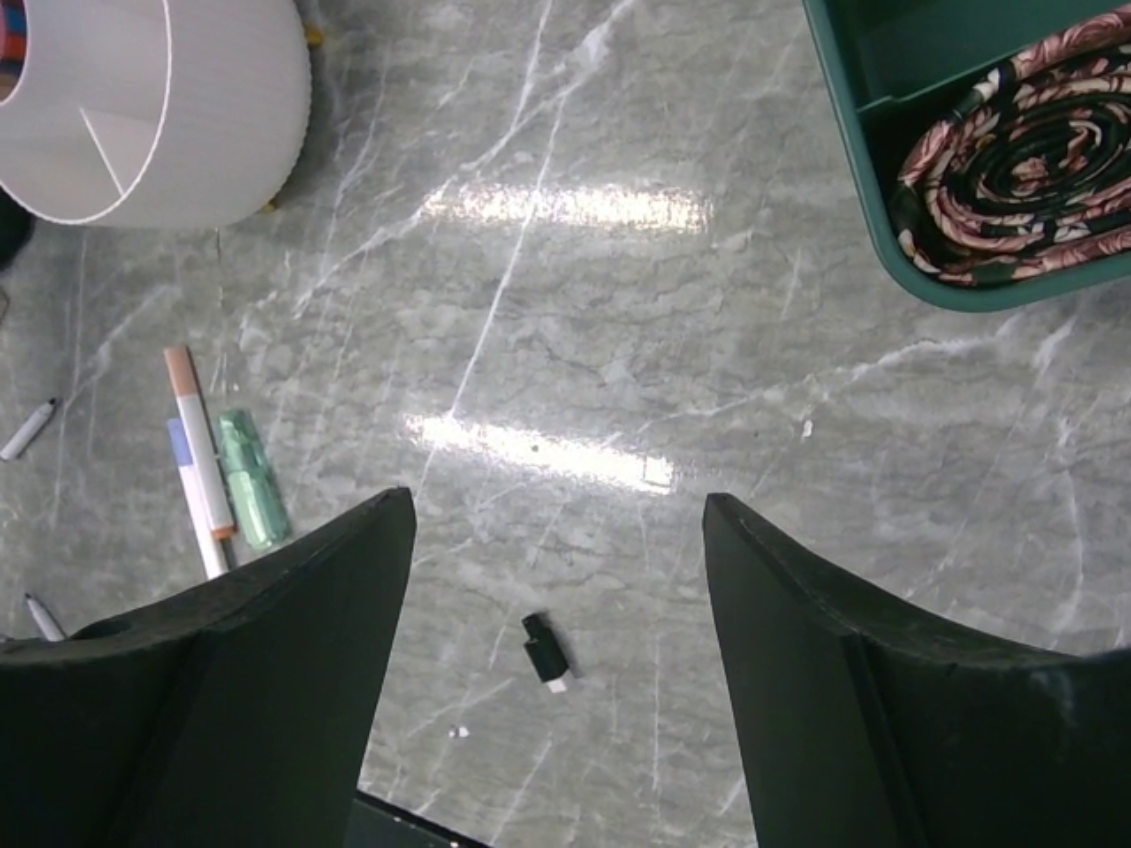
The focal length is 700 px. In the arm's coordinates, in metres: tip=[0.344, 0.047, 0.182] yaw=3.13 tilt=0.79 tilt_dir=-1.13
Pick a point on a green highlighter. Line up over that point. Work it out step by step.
Green highlighter: at (260, 513)
Where the gripper would land: (728, 396)
Error right in the picture ~ -0.274 m
Error up in the picture ~ -0.086 m
Picture right, in the arm's axes = (cos(yaw), sin(yaw)) = (cos(3.13), sin(3.13)) = (-1.000, 0.012)
Picture up, in the arm's axes = (-sin(yaw), cos(yaw)) = (-0.012, -1.000)
Move = error right * picture right + error up * picture up = -0.274 * (-1.000, 0.012) + (-0.086) * (-0.012, -1.000) = (0.275, 0.083) m
Goal = tip + move = (0.344, 0.047) + (0.275, 0.083) = (0.619, 0.130) m
Distance to move = sqrt(0.275**2 + 0.083**2) = 0.287 m
Lined up already (within 0.02 m)? 0.287 >= 0.02, so no
